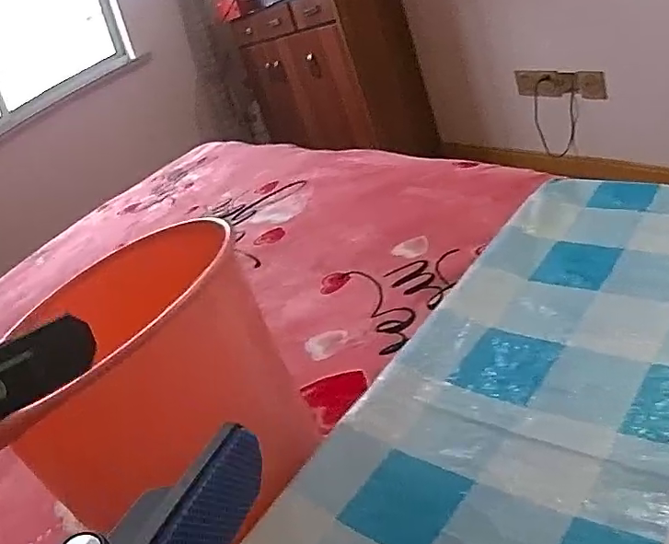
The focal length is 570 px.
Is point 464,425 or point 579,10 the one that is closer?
point 464,425

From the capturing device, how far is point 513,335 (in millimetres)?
355

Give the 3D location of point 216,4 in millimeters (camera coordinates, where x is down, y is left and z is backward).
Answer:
(-1321, 664, -2621)

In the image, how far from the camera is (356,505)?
291 millimetres

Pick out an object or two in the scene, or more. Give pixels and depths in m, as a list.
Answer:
- pink bed (345,213): 0.896 m
- bucket (150,360): 0.266 m

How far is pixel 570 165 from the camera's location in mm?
1791

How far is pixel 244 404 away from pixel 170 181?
1430mm

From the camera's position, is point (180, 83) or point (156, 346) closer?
point (156, 346)

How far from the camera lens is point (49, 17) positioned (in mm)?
2407

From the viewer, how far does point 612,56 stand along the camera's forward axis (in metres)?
1.43

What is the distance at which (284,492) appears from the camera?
315mm

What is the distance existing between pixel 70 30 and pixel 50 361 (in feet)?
9.63

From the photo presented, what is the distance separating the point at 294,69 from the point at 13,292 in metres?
1.46

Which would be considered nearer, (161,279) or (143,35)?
(161,279)

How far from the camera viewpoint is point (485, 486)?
27.0 cm

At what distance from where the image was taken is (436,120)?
222.9 cm

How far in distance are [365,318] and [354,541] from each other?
0.39 m

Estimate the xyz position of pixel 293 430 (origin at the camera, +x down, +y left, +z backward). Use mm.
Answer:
(100, 30, -356)
